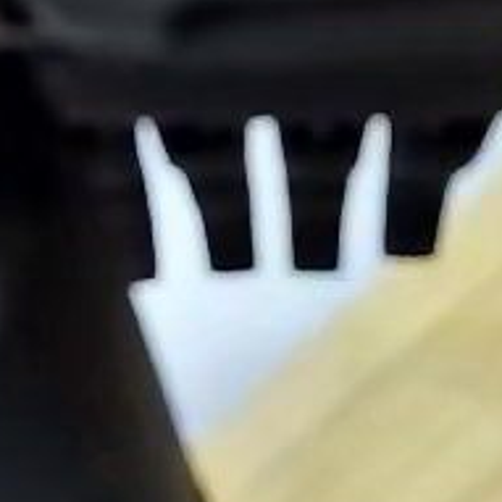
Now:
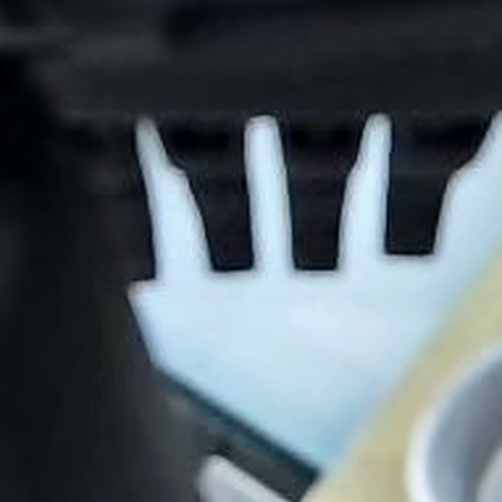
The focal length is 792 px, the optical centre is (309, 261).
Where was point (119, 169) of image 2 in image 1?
on the gripper
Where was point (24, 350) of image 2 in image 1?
on the gripper
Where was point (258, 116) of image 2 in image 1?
on the gripper
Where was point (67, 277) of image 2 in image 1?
on the gripper
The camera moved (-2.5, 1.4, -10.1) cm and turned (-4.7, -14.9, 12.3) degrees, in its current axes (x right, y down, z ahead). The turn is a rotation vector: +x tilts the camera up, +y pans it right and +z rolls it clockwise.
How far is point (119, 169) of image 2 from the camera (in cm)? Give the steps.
Same point in image 1: it moves with the camera, so can't triangulate
Estimated depth ≈ 11.1 cm
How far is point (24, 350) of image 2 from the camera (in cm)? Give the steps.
Same point in image 1: it moves with the camera, so can't triangulate
Estimated depth ≈ 5.4 cm
